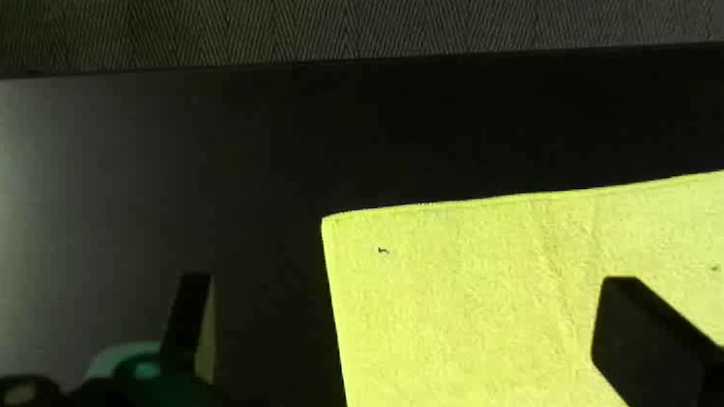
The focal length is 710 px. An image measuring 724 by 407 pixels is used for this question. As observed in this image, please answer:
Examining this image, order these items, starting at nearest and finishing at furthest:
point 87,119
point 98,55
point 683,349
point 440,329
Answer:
point 683,349
point 87,119
point 440,329
point 98,55

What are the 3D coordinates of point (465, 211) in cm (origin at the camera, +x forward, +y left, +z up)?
(57.3, -7.9, -0.6)

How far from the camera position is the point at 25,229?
53.7cm

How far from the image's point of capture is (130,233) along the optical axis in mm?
548

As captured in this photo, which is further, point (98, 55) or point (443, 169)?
point (98, 55)

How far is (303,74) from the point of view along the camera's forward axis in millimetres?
533

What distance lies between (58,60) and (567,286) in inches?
43.24

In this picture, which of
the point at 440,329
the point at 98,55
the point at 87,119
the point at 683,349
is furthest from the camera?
the point at 98,55

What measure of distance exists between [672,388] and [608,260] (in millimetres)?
478

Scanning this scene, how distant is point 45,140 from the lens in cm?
52.2

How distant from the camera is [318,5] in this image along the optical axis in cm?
135.4

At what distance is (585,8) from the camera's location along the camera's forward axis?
1413mm

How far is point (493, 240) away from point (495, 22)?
913mm

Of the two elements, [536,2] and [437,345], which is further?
[536,2]

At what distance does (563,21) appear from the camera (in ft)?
4.641

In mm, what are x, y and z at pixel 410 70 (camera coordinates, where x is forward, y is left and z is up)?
(541, -35, 99)

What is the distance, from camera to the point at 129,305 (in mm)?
562

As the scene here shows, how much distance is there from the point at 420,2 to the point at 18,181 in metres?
0.994

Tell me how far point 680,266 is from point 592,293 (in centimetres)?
7.0

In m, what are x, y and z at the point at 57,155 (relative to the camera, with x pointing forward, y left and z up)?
(0.526, 0.234, 0.037)

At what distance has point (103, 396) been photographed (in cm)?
11.0

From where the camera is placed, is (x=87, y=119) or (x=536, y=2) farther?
(x=536, y=2)

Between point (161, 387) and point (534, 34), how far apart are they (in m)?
1.399
